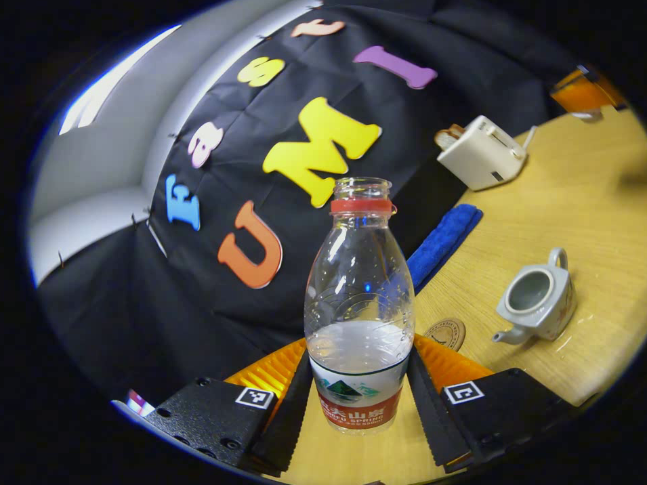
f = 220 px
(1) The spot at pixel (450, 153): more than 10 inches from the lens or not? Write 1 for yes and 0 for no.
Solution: 1
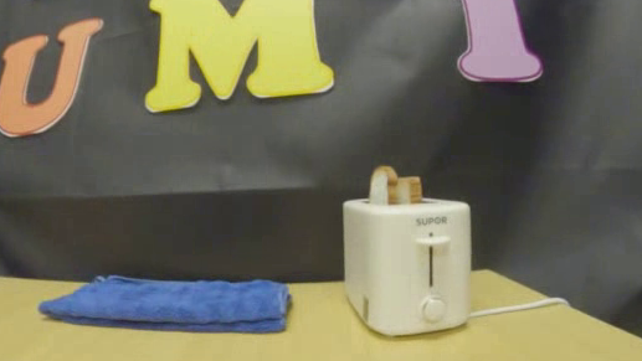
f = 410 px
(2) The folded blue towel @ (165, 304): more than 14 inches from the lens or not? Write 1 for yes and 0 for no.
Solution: 1
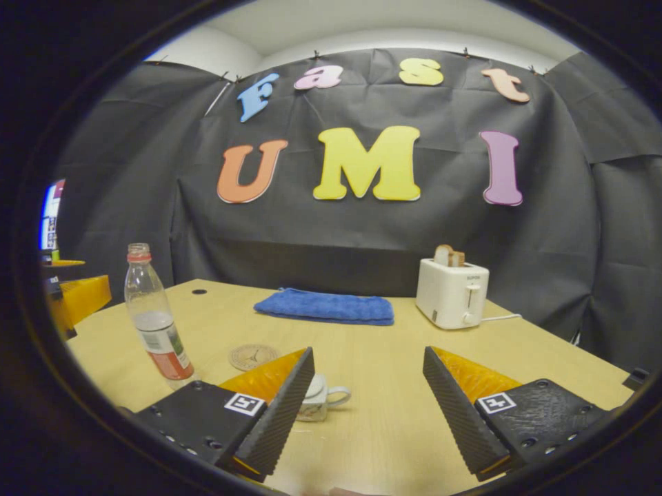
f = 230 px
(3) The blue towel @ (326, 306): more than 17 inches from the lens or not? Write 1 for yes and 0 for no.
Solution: 1
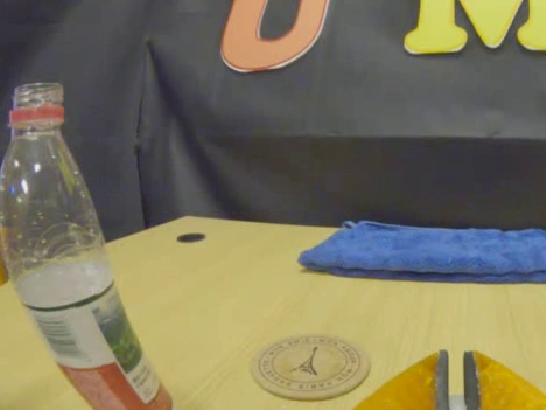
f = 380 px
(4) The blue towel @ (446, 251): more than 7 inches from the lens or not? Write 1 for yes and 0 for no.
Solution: 1
